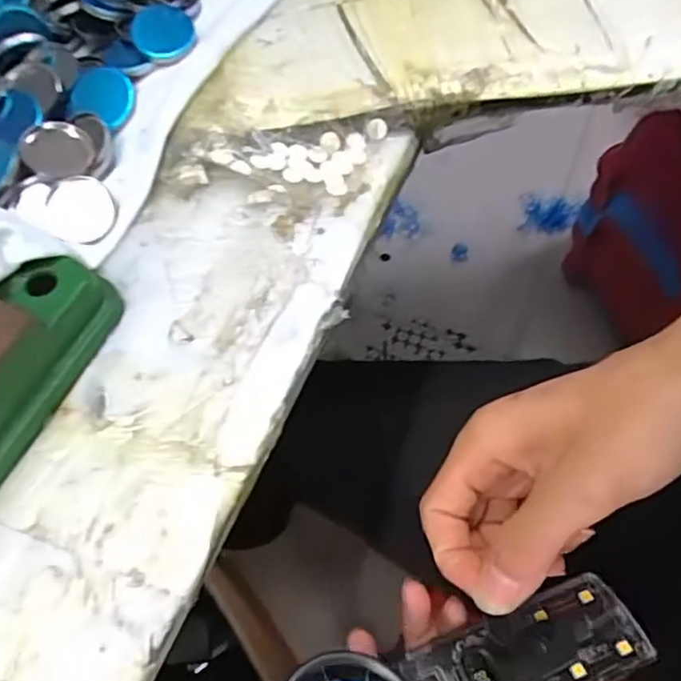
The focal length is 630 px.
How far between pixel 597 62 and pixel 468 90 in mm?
72

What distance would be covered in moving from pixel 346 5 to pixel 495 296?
937mm

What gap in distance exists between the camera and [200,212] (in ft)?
1.00

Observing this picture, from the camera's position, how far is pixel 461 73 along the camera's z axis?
0.33 metres

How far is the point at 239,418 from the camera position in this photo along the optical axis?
0.836 ft

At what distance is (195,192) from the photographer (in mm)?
306

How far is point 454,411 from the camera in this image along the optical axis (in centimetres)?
51.8

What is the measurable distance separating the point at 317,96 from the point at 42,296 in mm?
165

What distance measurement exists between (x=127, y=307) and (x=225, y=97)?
115 millimetres

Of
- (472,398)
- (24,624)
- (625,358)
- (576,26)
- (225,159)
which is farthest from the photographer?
(472,398)

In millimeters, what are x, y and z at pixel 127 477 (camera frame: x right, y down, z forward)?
(-82, 52, 235)

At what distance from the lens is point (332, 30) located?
34.4 centimetres

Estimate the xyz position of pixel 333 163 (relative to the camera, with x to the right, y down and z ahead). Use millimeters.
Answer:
(-4, -85, 314)

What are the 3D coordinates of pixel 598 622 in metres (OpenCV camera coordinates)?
(0.113, 0.124, 0.277)

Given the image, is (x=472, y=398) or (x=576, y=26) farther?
(x=472, y=398)

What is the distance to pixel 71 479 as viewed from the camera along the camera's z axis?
0.23 meters

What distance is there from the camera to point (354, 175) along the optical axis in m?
0.31

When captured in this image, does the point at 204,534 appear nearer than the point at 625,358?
Yes

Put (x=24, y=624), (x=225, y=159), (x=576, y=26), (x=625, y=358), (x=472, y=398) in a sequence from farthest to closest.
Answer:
(x=472, y=398)
(x=576, y=26)
(x=225, y=159)
(x=625, y=358)
(x=24, y=624)

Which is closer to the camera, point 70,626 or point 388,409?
point 70,626

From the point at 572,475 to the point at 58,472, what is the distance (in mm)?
192

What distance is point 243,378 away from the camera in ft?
0.87

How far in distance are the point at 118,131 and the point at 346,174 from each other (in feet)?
0.37
